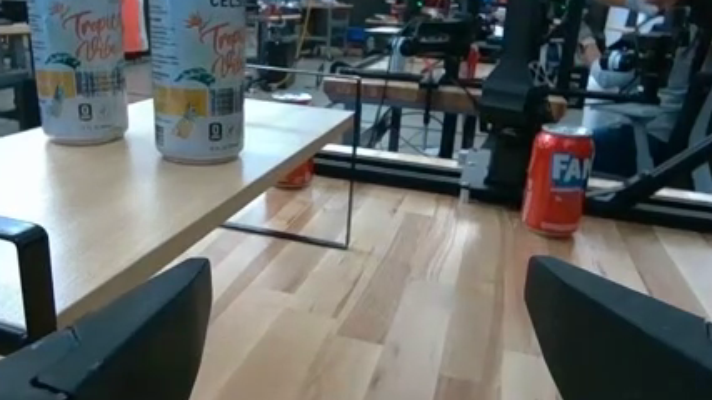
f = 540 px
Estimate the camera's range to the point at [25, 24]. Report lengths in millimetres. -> Estimated at 3228mm.
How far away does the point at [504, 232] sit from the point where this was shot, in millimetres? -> About 649mm.
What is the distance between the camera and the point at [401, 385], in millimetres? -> Close to 378mm.
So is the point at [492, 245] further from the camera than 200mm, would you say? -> Yep.
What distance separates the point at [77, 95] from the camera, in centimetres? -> That's 34.2cm.
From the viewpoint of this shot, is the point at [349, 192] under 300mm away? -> Nope.
